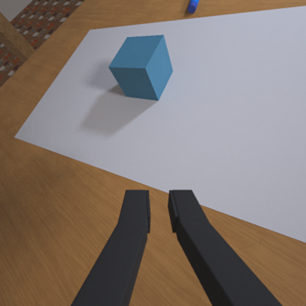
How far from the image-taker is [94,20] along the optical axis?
45.7 cm

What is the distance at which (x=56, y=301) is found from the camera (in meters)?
0.193

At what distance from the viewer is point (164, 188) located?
0.699 feet

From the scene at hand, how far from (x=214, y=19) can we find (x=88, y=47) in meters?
0.260

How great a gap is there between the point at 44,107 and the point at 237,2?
0.388m

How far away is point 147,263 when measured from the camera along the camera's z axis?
18.5 centimetres

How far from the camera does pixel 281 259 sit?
15.9 centimetres

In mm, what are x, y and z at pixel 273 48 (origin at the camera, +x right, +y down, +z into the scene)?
(156, -137, 254)

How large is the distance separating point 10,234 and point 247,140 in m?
0.328

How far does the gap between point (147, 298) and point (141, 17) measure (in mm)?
471

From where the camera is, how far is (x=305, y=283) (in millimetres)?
148

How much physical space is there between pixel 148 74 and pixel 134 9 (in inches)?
11.38

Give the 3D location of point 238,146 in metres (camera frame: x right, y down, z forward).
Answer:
(0.093, -0.007, 0.210)

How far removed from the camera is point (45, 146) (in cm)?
30.7

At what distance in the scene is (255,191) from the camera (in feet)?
0.608

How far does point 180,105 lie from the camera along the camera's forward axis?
0.847 ft

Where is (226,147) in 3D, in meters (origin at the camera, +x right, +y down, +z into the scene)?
(0.081, -0.006, 0.213)

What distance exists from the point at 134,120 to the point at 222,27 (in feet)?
0.671
